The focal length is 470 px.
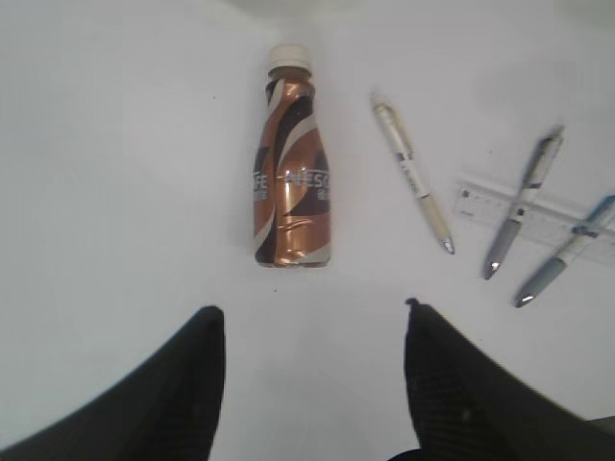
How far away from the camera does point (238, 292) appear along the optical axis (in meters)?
0.38

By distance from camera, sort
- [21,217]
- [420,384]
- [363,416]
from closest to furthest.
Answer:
[420,384] < [21,217] < [363,416]

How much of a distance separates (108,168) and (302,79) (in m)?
0.16

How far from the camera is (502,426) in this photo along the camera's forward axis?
6.9 centimetres

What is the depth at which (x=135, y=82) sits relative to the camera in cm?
36.8

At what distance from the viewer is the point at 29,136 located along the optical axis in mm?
358

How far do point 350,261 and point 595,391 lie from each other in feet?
0.82

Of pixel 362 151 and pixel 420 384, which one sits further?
pixel 362 151

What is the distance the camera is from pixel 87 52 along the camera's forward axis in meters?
0.36

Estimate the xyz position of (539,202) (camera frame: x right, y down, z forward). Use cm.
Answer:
(20.0, -1.1, 41.2)

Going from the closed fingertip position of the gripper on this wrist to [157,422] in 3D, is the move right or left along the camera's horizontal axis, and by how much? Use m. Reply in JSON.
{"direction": "left", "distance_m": 0.025}

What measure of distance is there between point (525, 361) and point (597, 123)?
0.22 meters

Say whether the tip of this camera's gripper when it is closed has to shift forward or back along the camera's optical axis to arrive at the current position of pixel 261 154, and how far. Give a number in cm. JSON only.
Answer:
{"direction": "forward", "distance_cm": 22.1}

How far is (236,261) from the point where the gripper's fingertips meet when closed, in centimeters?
26.5

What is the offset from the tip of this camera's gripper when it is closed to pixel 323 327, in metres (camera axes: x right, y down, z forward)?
(0.010, 0.060, 0.267)

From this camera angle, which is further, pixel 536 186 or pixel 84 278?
pixel 536 186

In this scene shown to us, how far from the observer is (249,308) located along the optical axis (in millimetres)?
380

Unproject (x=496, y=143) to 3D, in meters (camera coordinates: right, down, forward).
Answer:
(0.160, -0.061, 0.406)

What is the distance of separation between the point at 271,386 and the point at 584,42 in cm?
39.8

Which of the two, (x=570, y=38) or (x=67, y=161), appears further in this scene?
(x=570, y=38)

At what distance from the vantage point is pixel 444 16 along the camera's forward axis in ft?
1.32

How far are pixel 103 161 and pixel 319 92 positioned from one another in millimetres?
178

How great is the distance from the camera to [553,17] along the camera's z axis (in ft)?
1.36

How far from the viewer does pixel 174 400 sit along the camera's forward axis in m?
0.08

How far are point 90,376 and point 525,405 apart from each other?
1.198 feet

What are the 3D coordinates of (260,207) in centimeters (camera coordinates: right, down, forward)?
(-3.4, -0.5, 33.7)

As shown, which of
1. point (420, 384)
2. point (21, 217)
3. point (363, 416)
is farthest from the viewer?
point (363, 416)
